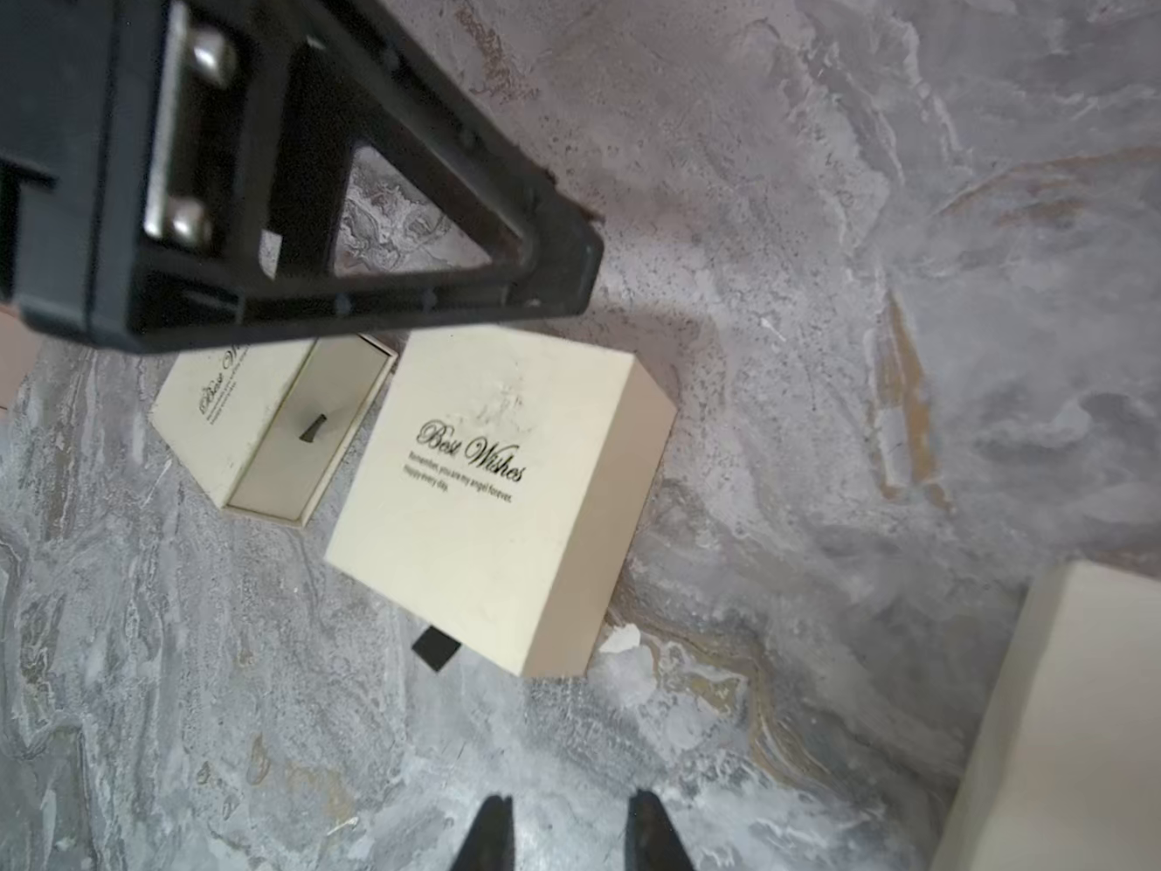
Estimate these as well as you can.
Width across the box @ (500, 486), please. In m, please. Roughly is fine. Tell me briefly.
The true width of the box @ (500, 486) is 0.08 metres.
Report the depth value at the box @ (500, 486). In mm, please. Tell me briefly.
The box @ (500, 486) is at a depth of 155 millimetres.
